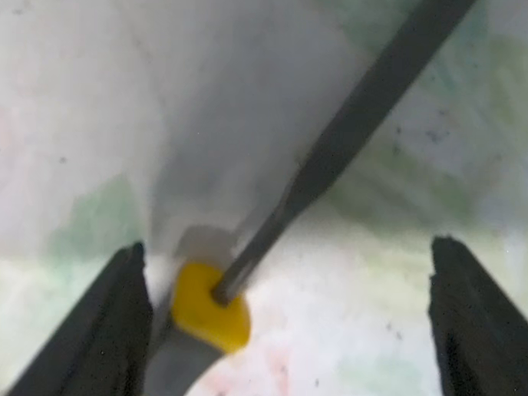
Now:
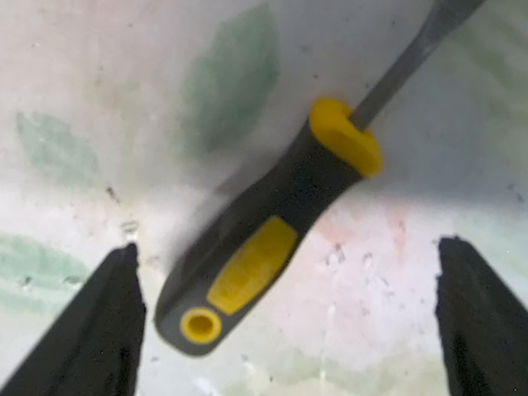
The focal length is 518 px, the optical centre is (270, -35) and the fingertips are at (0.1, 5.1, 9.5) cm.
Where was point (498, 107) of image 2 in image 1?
[370, 255]
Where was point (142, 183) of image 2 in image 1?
[8, 355]
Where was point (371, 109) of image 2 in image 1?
[237, 277]
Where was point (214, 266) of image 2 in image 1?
out of view
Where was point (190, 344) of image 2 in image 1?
out of view
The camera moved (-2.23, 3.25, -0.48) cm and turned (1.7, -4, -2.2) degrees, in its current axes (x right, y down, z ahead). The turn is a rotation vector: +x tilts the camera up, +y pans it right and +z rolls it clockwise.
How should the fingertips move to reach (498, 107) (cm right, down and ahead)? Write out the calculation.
In image 1: (370, 255)
Lens distortion: small
Without the rotation = (370, 255) rotated by (-1.7, 4, 2.2) degrees = (398, 285)
Disparity in y = 285 - 107 = 178 px
Pixels from centre = 285 - (-35) = 320 px
Depth = (focal length * move down - pixels from centre * move ahead) / disparity = (518 * 3.25 - 320 * (-0.48)) / 178 = (1683.5 - (-153.6)) / 178 = 1837.1 / 178 = 10.3 cm
Right of the camera ≈ 4.5 cm
Down from the camera ≈ 2.6 cm
From the fingertips = (right, down, depth) - fingertips = (4.5, 2.6, 10.3) - (0.1, 5.1, 9.5) = (4.4, -2.5, 0.8) cm
Between the fingers? no
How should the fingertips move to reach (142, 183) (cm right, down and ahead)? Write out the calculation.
In image 1: (8, 355)
Lens distortion: small
Without the rotation = (8, 355) rotated by (-1.7, 4, 2.2) degrees = (32, 356)
Disparity in y = 356 - 183 = 173 px
Pixels from centre = 356 - (-35) = 391 px
Depth = (focal length * move down - pixels from centre * move ahead) / disparity = (518 * 3.25 - 391 * (-0.48)) / 173 = (1683.5 - (-187.68)) / 173 = 1871.18 / 173 = 10.8 cm
Right of the camera ≈ -2.7 cm
Down from the camera ≈ 4.2 cm
From the fingertips = (right, down, depth) - fingertips = (-2.7, 4.2, 10.8) - (0.1, 5.1, 9.5) = (-2.8, -0.9, 1.3) cm
Between the fingers? maybe
